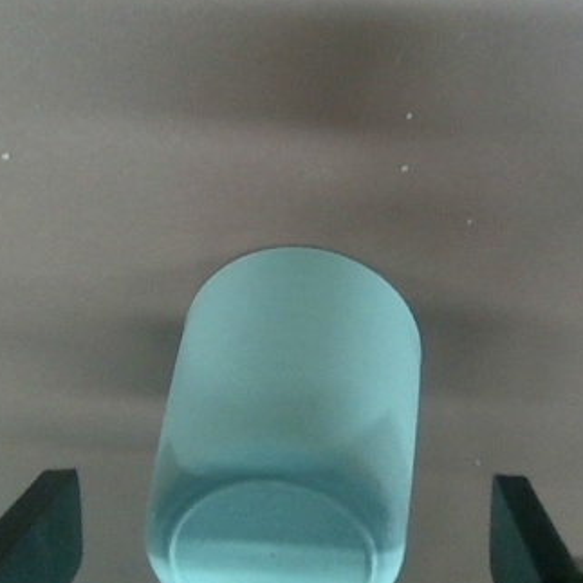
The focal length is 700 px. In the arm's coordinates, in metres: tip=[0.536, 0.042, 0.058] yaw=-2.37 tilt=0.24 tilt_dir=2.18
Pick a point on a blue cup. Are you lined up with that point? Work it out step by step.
Blue cup: at (284, 470)
Going straight down, the gripper lands at: (292, 491)
Error right in the picture ~ 0.000 m
Error up in the picture ~ 0.022 m
Picture right, in the arm's axes = (cos(yaw), sin(yaw)) = (cos(-2.37), sin(-2.37)) = (-0.717, -0.697)
Picture up, in the arm's axes = (-sin(yaw), cos(yaw)) = (0.697, -0.717)
Move = error right * picture right + error up * picture up = 0.000 * (-0.717, -0.697) + 0.022 * (0.697, -0.717) = (0.015, -0.016) m
New position = tip + move = (0.536, 0.042) + (0.015, -0.016) = (0.551, 0.026) m
Length of the move = sqrt(0.015**2 + (-0.016)**2) = 0.022 m
Lined up (within 0.02 m)? 0.022 >= 0.02, so no
